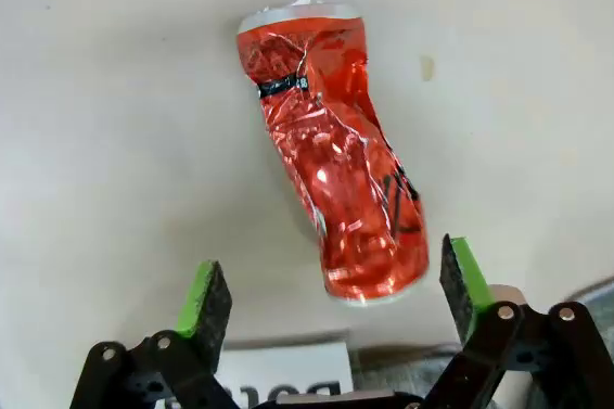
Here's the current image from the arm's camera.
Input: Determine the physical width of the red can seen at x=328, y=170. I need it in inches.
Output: I'd say 1.7 in.
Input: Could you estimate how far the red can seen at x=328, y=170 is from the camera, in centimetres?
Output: I'd estimate 15.5 cm.
